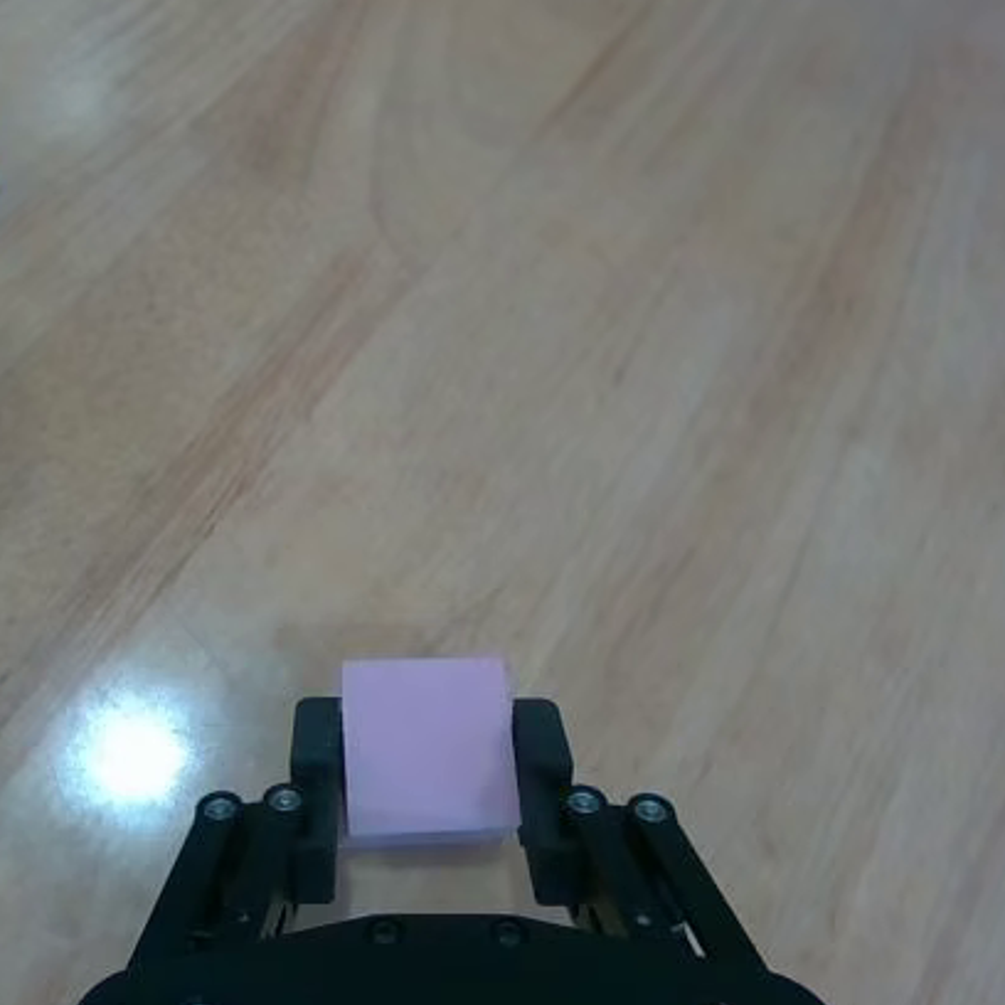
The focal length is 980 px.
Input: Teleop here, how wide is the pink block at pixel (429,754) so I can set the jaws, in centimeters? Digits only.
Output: 2.7
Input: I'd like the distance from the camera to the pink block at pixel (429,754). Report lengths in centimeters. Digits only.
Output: 15.8
